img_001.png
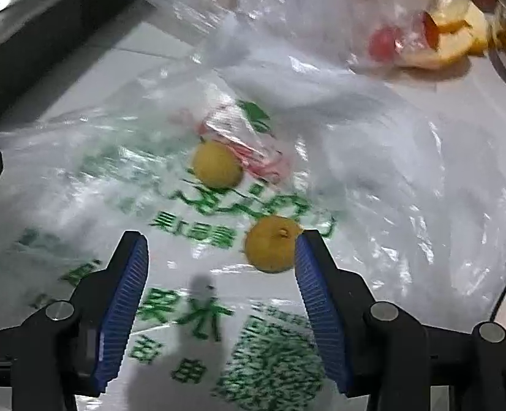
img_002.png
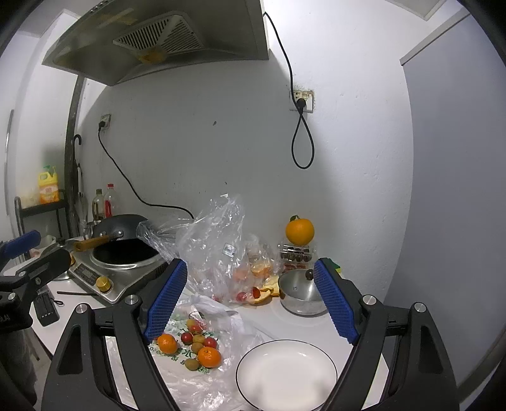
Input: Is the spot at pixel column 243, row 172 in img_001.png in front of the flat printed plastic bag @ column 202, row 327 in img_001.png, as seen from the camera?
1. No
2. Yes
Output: 1.
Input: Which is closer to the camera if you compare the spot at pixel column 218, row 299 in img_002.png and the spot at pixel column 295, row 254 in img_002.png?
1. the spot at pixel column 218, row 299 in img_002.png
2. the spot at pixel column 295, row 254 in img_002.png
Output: 1.
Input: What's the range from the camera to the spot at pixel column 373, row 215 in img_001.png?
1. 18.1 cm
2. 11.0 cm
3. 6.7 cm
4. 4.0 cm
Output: 1.
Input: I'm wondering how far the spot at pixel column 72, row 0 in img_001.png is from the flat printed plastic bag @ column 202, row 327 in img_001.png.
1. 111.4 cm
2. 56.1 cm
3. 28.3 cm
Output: 3.
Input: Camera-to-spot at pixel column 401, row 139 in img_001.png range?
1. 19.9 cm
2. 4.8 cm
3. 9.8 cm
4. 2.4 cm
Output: 1.
